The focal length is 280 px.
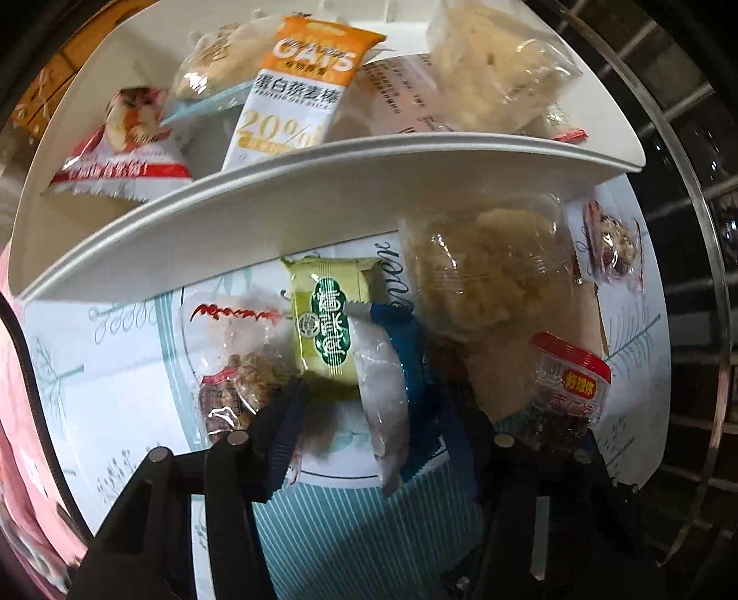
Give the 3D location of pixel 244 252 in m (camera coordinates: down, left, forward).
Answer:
(-0.025, 0.052, 0.112)

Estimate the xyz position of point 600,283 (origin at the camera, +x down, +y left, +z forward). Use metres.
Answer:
(-0.022, -0.176, 0.160)

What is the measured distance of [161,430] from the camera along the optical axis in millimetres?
126

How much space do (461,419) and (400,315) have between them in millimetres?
49

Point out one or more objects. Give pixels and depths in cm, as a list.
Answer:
- green packet [330,323]: 12.2 cm
- white bin [277,217]: 8.5 cm

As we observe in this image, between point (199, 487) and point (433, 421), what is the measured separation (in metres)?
0.093

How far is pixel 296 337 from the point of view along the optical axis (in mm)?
122

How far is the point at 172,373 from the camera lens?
0.427ft

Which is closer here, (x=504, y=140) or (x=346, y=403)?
(x=504, y=140)

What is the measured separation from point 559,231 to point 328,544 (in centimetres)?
21.5

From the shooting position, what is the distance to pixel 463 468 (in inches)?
2.86

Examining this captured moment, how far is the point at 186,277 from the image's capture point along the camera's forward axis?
0.118 m

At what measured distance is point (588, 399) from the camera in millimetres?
124

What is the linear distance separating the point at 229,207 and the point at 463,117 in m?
0.111

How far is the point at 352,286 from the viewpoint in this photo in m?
0.124

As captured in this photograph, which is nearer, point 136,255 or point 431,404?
point 136,255

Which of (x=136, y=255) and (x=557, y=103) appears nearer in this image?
(x=136, y=255)

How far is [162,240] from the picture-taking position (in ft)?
0.225
